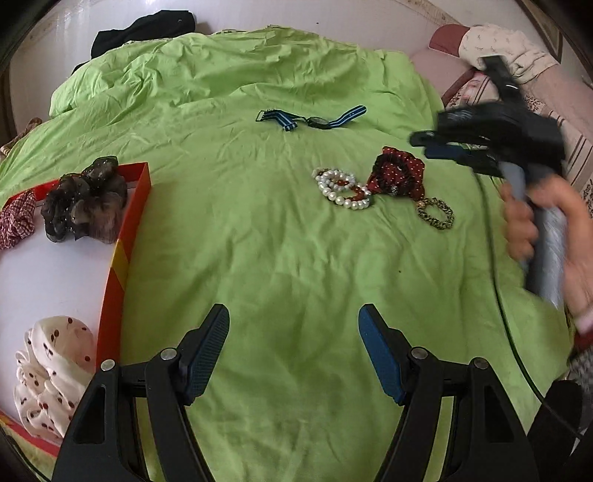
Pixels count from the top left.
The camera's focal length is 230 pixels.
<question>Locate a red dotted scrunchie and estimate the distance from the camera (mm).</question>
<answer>x=398, y=174, 254 mm</answer>
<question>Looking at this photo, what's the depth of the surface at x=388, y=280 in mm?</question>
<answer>It's about 180 mm away.</answer>
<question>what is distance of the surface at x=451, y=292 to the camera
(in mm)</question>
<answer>Estimated at 179 mm.</answer>
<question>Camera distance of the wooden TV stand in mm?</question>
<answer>This photo doesn't show any wooden TV stand.</answer>
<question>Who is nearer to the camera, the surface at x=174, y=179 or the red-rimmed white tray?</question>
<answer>The nearer one is the red-rimmed white tray.</answer>
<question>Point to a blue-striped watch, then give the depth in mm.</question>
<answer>x=315, y=119, 385 mm</answer>
